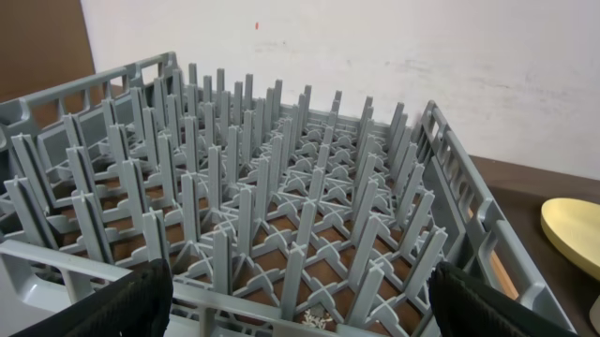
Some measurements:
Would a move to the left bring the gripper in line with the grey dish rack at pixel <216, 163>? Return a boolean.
true

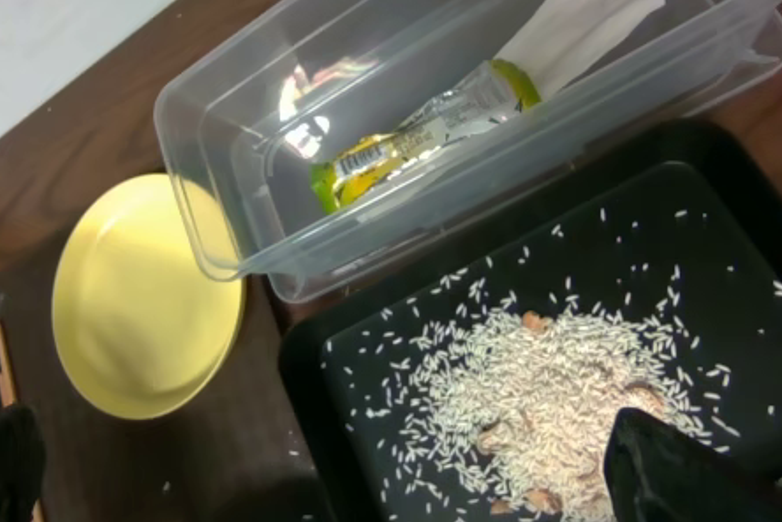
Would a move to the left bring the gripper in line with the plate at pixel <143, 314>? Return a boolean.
true

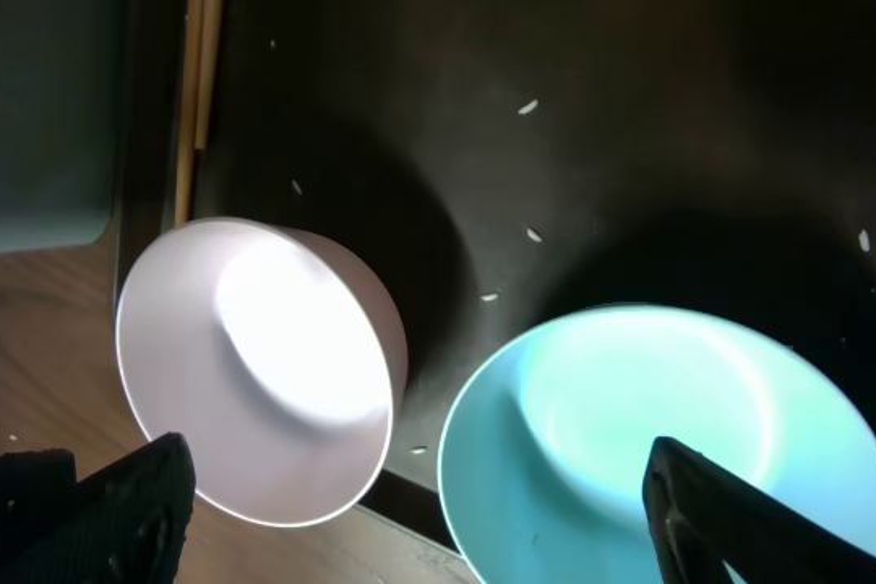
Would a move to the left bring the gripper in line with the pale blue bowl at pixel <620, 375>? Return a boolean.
false

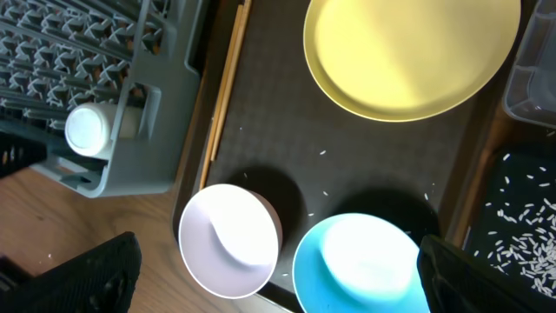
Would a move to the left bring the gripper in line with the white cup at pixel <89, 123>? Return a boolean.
true

